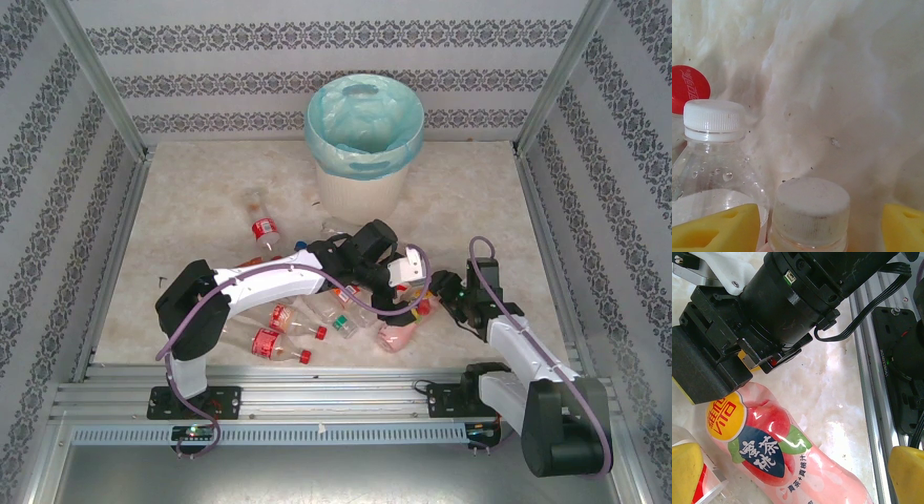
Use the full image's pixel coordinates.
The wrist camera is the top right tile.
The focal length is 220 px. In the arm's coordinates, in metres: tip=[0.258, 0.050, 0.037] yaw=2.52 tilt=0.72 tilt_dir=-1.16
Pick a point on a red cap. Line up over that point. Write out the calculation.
Red cap: pixel (681, 88)
Going straight down, the gripper lands at: (821, 214)
Offset right in the picture ≈ -0.098 m
Offset up in the picture ≈ 0.056 m
Picture right, in the arm's axes = (cos(yaw), sin(yaw)) = (cos(2.52), sin(2.52)) = (-0.813, 0.582)
Picture up, in the arm's axes = (-sin(yaw), cos(yaw)) = (-0.582, -0.813)
Move = offset right × picture right + offset up × picture up = -0.098 × (-0.813, 0.582) + 0.056 × (-0.582, -0.813) = (0.047, -0.103) m
New position = tip + move = (0.258, 0.050) + (0.047, -0.103) = (0.305, -0.053) m
Distance to move = √(0.047² + (-0.103)²) = 0.113 m
Lined up already (within 0.02 m)? 0.113 ≥ 0.02, so no
